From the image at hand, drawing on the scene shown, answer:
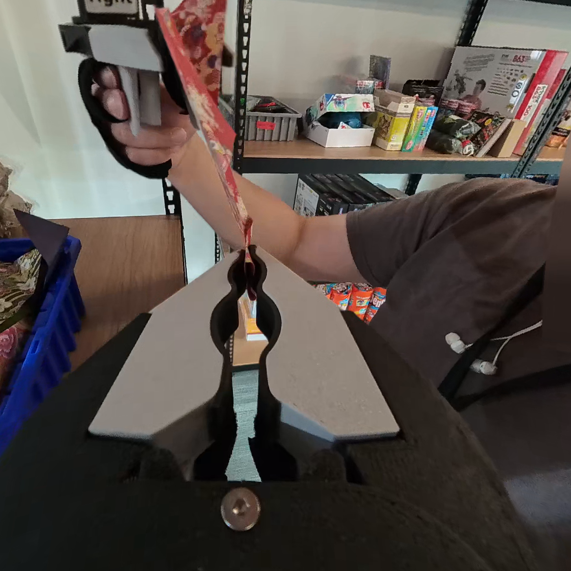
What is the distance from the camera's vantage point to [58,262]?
355 millimetres

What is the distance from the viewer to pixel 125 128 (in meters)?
0.24

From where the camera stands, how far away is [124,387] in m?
0.07

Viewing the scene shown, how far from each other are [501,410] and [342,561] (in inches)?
11.97

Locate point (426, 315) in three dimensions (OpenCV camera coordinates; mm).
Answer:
(145, 31, 367)

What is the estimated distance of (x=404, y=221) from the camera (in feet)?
1.33

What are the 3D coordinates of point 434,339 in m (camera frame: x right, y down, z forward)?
(0.147, 0.054, 0.351)

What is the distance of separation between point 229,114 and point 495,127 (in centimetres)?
100.1

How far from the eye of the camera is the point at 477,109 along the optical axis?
150.0cm

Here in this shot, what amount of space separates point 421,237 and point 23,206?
66.4cm

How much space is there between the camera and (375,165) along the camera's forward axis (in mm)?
1266

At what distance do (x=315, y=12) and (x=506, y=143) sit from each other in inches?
37.19

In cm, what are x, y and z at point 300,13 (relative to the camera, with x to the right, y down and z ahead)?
(5.4, -115.0, 138.1)

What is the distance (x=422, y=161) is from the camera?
129.9 centimetres

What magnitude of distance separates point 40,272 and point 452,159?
1.43 metres

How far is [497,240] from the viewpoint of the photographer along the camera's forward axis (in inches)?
13.62

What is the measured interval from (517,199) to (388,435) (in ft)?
1.20

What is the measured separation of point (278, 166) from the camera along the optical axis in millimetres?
1163
